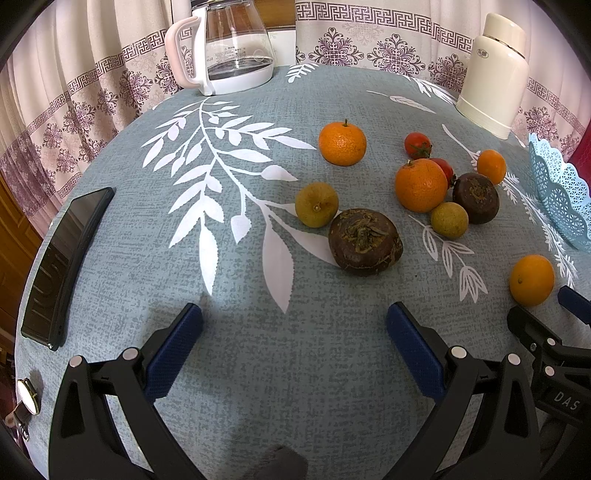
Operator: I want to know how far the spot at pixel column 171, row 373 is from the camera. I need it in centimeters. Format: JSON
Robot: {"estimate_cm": 7}
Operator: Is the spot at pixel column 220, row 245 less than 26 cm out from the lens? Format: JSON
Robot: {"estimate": true}
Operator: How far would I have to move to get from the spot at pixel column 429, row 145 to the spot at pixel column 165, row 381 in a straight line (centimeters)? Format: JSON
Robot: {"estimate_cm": 25}
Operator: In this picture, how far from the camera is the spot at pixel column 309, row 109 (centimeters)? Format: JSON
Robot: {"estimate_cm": 24}
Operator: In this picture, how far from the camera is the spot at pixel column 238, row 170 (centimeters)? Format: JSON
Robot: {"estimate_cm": 18}
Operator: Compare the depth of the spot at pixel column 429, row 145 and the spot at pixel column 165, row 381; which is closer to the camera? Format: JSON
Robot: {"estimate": "spot at pixel column 165, row 381"}
